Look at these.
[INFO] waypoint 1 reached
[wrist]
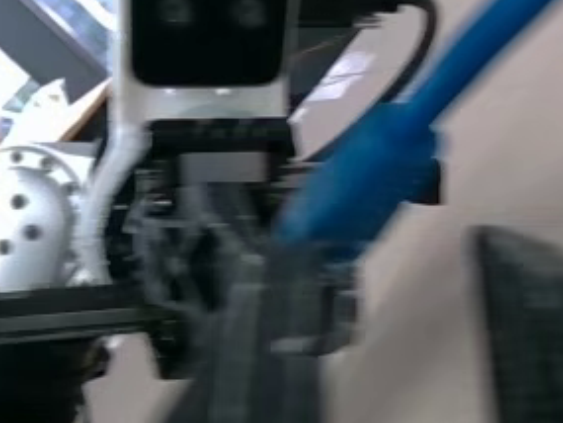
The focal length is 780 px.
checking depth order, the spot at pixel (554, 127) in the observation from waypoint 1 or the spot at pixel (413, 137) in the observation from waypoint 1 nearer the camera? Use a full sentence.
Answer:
Out of the spot at pixel (554, 127) in the observation from waypoint 1 and the spot at pixel (413, 137) in the observation from waypoint 1, closest to the camera is the spot at pixel (413, 137) in the observation from waypoint 1.
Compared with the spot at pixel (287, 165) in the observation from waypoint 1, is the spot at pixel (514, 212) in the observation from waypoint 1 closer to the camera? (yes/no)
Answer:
no
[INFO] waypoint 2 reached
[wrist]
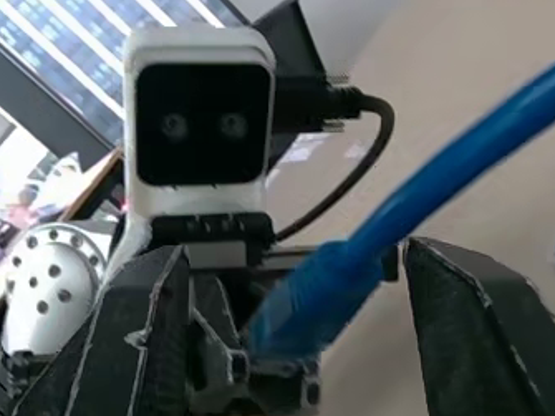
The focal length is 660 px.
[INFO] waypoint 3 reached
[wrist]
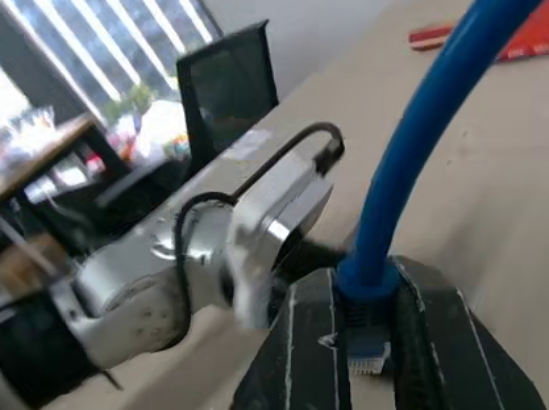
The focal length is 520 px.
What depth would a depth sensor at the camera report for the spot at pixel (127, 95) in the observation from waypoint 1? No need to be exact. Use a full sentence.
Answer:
The camera's distance to the spot at pixel (127, 95) in the observation from waypoint 1 comes out to 22 cm.
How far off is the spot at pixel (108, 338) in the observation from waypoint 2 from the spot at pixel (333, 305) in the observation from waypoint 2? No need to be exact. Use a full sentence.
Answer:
In the real scene, the spot at pixel (333, 305) in the observation from waypoint 2 and the spot at pixel (108, 338) in the observation from waypoint 2 are separated by 5 cm, point to point.
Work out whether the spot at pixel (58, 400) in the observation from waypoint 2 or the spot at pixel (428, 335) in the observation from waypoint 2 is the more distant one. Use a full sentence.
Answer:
Depth comparison of the spot at pixel (58, 400) in the observation from waypoint 2 and the spot at pixel (428, 335) in the observation from waypoint 2: the farther is the spot at pixel (428, 335) in the observation from waypoint 2.
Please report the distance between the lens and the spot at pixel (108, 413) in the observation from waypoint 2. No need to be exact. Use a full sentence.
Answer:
The range from the camera to the spot at pixel (108, 413) in the observation from waypoint 2 is 6 cm.
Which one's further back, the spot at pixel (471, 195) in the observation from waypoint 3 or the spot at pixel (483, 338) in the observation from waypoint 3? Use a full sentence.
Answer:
In terms of distance to the camera, between the spot at pixel (471, 195) in the observation from waypoint 3 and the spot at pixel (483, 338) in the observation from waypoint 3 the larger belongs to the spot at pixel (471, 195) in the observation from waypoint 3.
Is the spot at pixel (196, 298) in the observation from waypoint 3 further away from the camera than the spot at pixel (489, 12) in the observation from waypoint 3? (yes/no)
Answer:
yes
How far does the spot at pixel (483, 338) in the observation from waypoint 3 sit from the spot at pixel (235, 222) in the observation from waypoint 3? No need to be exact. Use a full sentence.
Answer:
The distance separating the spot at pixel (235, 222) in the observation from waypoint 3 and the spot at pixel (483, 338) in the observation from waypoint 3 is roughly 18 cm.
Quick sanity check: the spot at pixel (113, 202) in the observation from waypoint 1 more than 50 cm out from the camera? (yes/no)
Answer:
no
